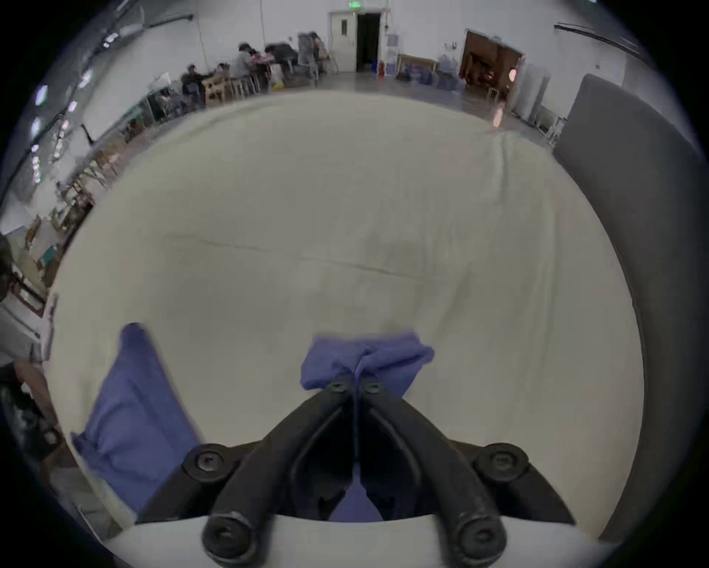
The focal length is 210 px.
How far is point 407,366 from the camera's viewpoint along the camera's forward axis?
0.583ft

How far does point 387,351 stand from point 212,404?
0.18m

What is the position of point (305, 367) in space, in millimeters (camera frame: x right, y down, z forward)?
(-43, 74, 176)

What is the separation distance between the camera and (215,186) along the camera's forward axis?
30.5 centimetres

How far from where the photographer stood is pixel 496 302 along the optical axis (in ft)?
0.67

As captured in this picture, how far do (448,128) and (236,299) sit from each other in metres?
0.66

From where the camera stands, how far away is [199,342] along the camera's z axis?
0.18 m

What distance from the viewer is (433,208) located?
270 mm

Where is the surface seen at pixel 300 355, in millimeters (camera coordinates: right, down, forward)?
(-49, 65, 180)

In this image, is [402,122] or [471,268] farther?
[402,122]

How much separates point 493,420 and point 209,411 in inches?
10.89

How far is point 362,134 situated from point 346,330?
42.3 cm

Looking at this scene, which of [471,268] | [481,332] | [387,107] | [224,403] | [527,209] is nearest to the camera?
[224,403]

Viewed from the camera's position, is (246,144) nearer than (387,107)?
Yes

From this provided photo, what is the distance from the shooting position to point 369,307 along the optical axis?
0.20 meters

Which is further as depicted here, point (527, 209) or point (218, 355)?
point (527, 209)

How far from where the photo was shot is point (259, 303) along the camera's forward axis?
0.20 m

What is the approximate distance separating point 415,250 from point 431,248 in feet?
0.07

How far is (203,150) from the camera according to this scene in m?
0.40

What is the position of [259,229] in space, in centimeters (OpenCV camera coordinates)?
(-12.3, -7.1, 25.0)

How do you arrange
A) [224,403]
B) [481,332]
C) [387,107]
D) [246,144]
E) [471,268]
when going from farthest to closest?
[387,107]
[246,144]
[471,268]
[481,332]
[224,403]

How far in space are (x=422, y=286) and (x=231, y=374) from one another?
0.698 feet

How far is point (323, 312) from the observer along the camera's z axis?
0.655 feet
